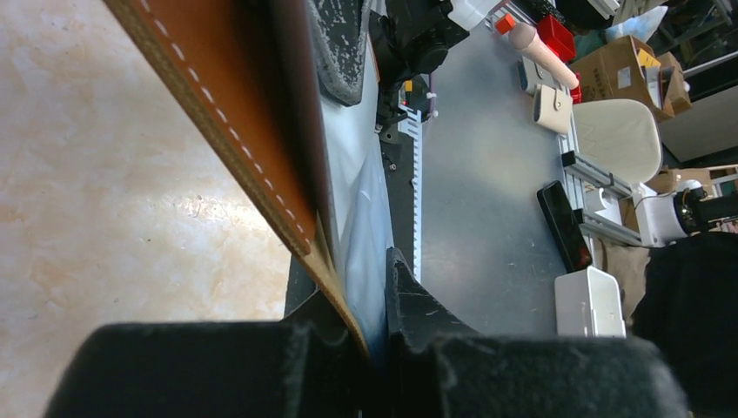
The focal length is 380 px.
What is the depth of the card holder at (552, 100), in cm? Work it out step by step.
Real size ≈ 8.2 cm
Opposite edges: (549, 129), (555, 89)
Apparent size = √((555 - 549)² + (129 - 89)²) = 40 px
Distance = focal length · real size / apparent size = 380 · 8.2 / 40 = 77.9 cm
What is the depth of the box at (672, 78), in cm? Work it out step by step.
Real size ≈ 52.5 cm
Opposite edges: (666, 53), (681, 112)
Apparent size = √((681 - 666)² + (112 - 53)²) = 61 px
Distance = focal length · real size / apparent size = 380 · 52.5 / 61 = 327.0 cm
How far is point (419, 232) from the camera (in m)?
0.475
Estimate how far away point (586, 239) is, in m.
0.722
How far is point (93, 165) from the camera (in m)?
0.292
